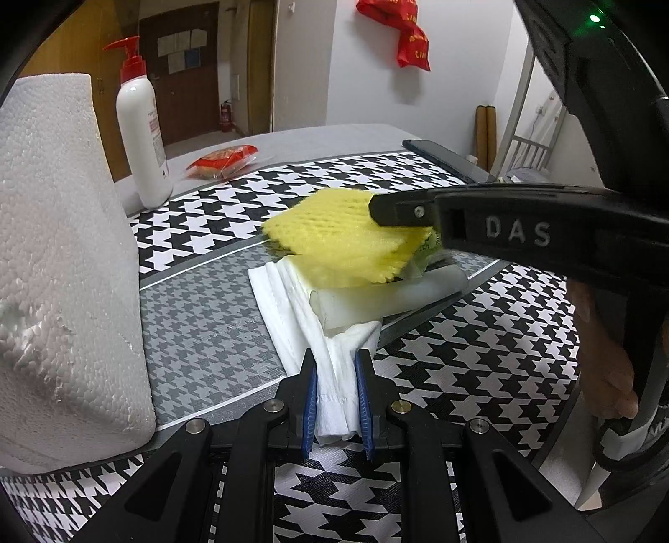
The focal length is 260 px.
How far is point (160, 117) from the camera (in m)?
2.173
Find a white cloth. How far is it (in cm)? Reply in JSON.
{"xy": [282, 291], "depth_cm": 15.1}
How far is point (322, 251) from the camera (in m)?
0.150
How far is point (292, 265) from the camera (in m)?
0.159
